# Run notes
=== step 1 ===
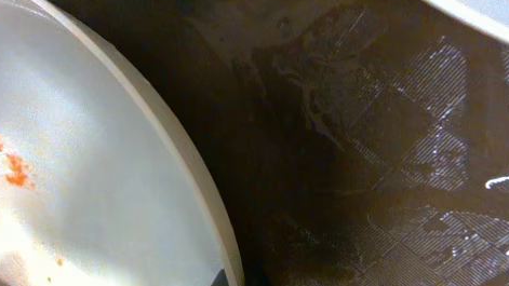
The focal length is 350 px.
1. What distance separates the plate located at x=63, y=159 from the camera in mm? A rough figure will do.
107
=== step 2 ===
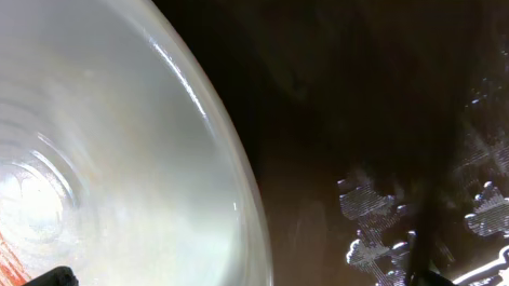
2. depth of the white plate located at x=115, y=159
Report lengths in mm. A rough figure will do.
112
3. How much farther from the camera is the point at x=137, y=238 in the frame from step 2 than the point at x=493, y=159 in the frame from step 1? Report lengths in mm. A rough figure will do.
50
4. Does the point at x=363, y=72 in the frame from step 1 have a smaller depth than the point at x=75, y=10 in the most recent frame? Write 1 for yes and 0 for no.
1
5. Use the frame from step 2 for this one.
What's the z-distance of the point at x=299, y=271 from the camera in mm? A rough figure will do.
106
